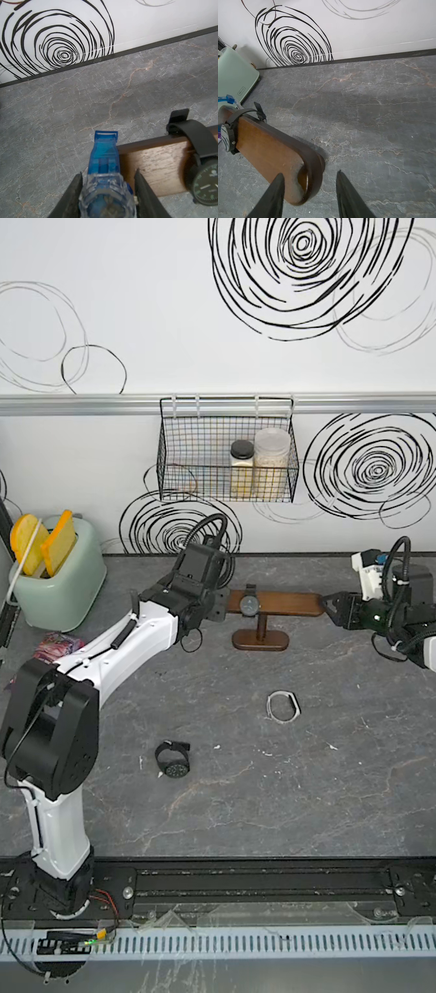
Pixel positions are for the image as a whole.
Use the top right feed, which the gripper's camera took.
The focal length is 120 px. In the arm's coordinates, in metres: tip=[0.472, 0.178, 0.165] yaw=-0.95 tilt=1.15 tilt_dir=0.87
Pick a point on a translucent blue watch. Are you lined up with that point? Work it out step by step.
Translucent blue watch: pixel (223, 99)
Going straight down, the gripper lands at: (311, 178)
Gap right in the image ~ -0.189 m
Gap up in the image ~ 0.139 m
Image right, in the arm's axes = (cos(yaw), sin(yaw)) = (cos(-0.95), sin(-0.95)) = (0.582, -0.813)
Image up, in the arm's axes = (-sin(yaw), cos(yaw)) = (0.813, 0.582)
Move = gap right * image right + gap up * image up = -0.189 * (0.582, -0.813) + 0.139 * (0.813, 0.582) = (0.003, 0.235) m
New position = tip + move = (0.472, 0.178) + (0.003, 0.235) = (0.475, 0.413) m
Distance to move = sqrt(0.003**2 + 0.235**2) = 0.235 m
Lined up (within 0.02 m)? 0.235 >= 0.02, so no
